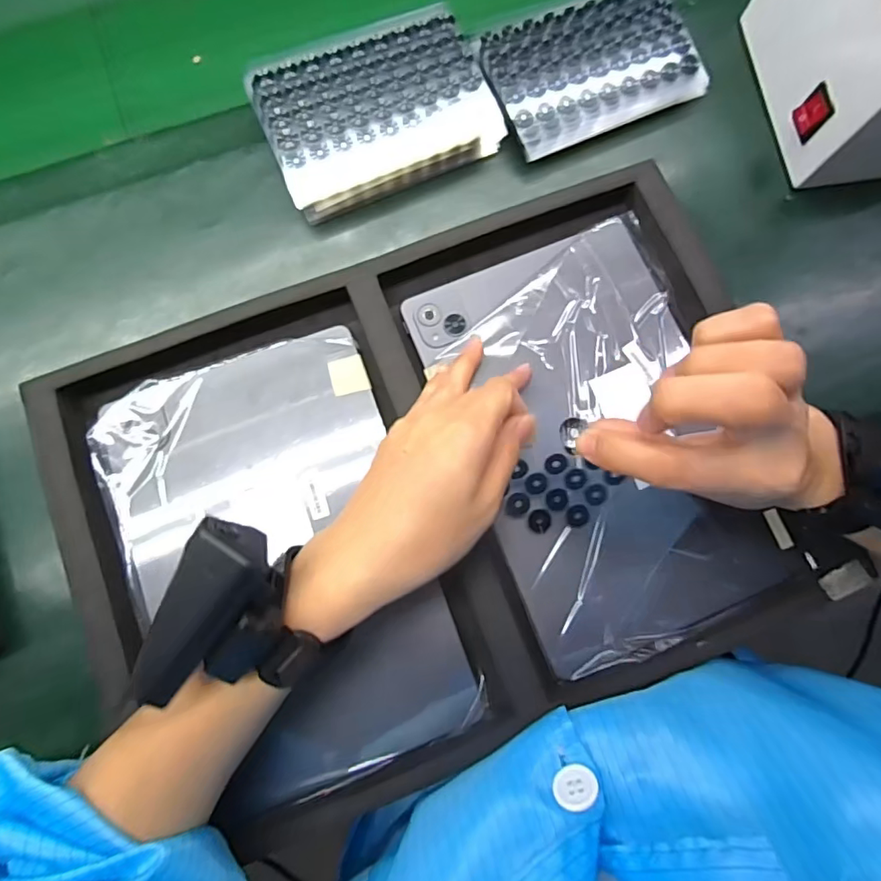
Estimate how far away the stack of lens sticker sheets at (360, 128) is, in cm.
37.7
